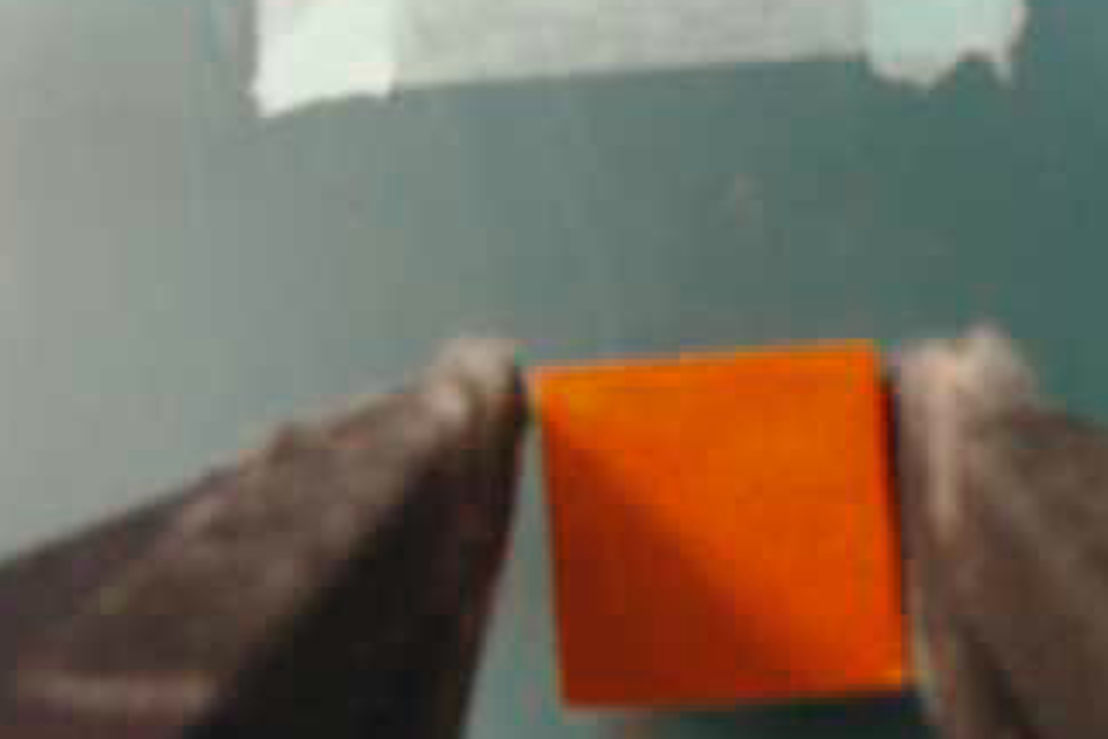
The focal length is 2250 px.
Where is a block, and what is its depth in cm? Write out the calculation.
Location: (709, 447)
Edge pixels: (707, 358), (736, 702)
Size in the image = sqrt((736 - 707)**2 + (702 - 358)**2) = 345 px
True size ~ 2.5 cm
Depth = focal length * true size / size in the image = 2250 * 2.5 / 345 = 16.3 cm
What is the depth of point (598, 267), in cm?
18.5
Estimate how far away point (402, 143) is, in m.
0.188
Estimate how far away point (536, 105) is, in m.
0.188
